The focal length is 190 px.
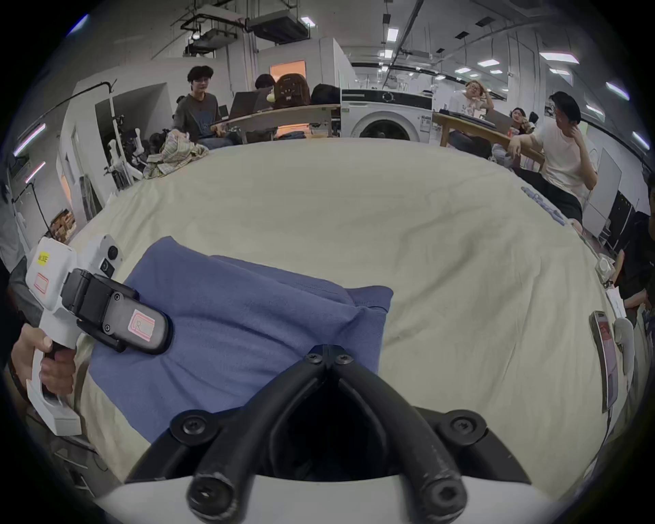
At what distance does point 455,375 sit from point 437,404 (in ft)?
0.08

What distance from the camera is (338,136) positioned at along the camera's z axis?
1.25 meters

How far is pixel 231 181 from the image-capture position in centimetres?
35.9

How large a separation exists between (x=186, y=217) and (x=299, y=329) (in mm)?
284

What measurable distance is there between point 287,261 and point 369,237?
0.09 metres

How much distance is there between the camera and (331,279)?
164 millimetres

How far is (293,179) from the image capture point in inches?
13.03

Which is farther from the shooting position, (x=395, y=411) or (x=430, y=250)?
(x=430, y=250)

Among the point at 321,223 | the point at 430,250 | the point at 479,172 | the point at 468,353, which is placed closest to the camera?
the point at 468,353

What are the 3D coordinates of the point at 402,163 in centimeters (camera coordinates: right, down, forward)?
(18.2, -23.7, 40.7)

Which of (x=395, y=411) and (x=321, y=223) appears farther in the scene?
(x=321, y=223)

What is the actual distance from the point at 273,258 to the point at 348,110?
1.23 m

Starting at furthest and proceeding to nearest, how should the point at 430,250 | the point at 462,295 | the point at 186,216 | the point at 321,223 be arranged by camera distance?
the point at 186,216 > the point at 321,223 > the point at 430,250 > the point at 462,295

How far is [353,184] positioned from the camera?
0.988 ft

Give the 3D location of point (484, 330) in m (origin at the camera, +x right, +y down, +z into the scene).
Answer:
(0.131, 0.057, 0.121)

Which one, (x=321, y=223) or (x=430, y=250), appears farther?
(x=321, y=223)

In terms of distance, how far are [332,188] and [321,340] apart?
0.24 metres

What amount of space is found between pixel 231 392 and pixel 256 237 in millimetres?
157

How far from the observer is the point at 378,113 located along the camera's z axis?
938 millimetres

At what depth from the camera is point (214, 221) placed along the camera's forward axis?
24.1 cm

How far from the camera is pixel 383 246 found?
0.19 meters

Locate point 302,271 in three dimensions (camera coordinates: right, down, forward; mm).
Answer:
(-22, 8, 171)

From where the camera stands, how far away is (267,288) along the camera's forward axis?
0.397 ft
